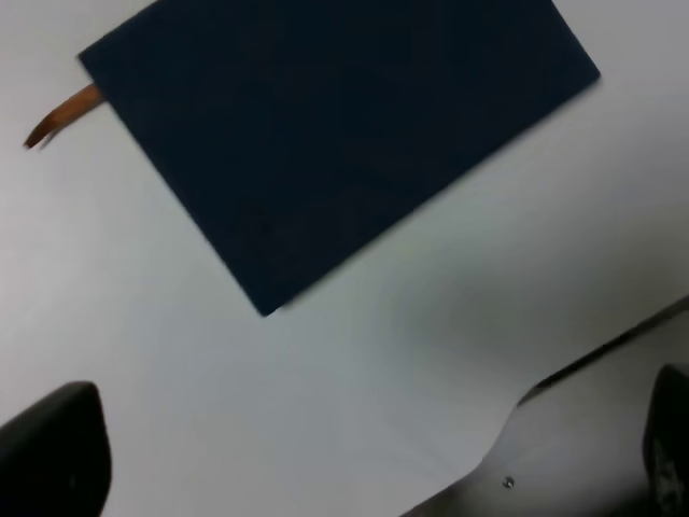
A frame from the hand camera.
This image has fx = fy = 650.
What's the depth of the spot at pixel (392, 491) in this frame (meters)? Tell me briefly. About 0.363 m.
Where along the depth axis is the navy notebook at (333, 130), counting from the camera (meters)? Tell me briefly. Approximately 0.333 m.
How much distance lies between the spot at pixel (607, 83) and the navy notebook at (333, 130), point to point (meters)? Tell me briefly. About 0.158 m, straight-line.
